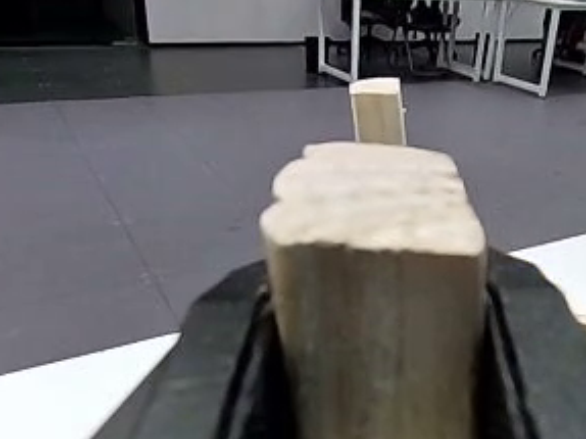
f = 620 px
(1) Please report the distance between the lens and point (513, 301). Use cm. Say it as you would aloud.
Solution: seven centimetres
(2) what depth is point (519, 282) at
Use cm. Say it as you would aloud.
Solution: seven centimetres
(3) Distance of point (256, 280) from the lens, in cm? Say it as you would aloud.
Solution: eight centimetres
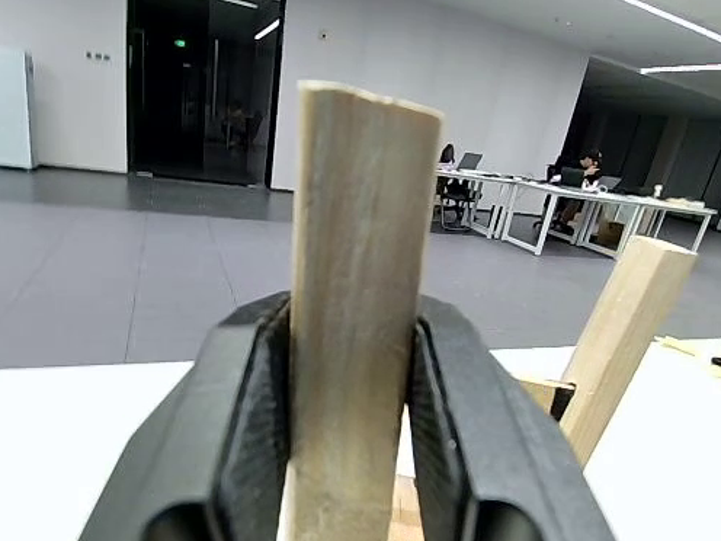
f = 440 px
(4) Please report the distance between the lens and point (375, 355). Use cm. Say it as you would aloud.
Solution: eight centimetres
(5) what depth is point (554, 402) at
Use cm. Say it as you would aloud.
Solution: twenty-three centimetres
(6) Distance of point (304, 346) from the lens, in cm? Say it as you would aloud.
Solution: eight centimetres
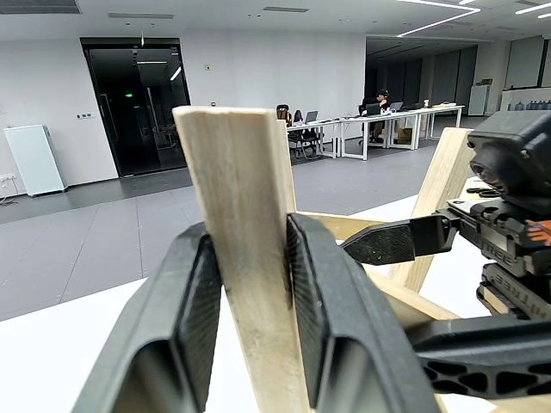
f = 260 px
(7) Please report the distance between the lens and point (540, 256). Use cm. Say it as you would aloud.
Solution: twelve centimetres
(8) what depth is point (546, 356) at
Use cm. Say it as you would aloud.
Solution: nine centimetres
(9) Distance of point (244, 194) from the lens, in cm? Say it as you would aloud.
Solution: seven centimetres
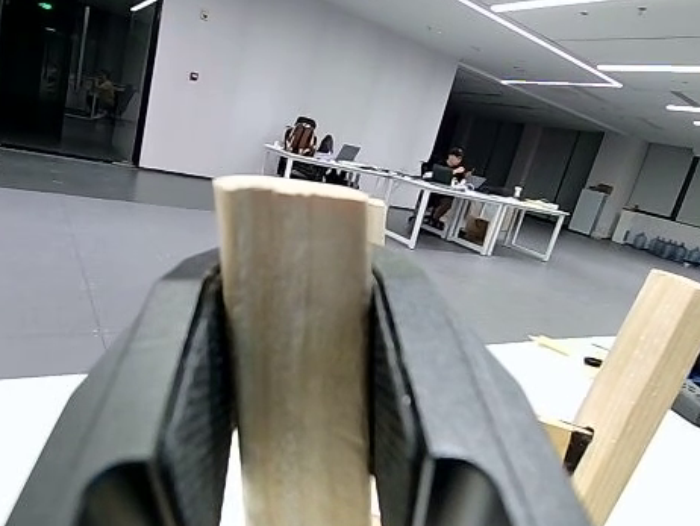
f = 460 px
(10) Please report the distance between the lens and point (293, 470). Use cm. Say it as you would aloud.
Solution: eight centimetres
(11) what depth is point (341, 225) at
Use cm. Say it as you would aloud.
Solution: seven centimetres
(12) Distance of point (353, 323) from the lens, in cm? Say it as you would aloud.
Solution: seven centimetres
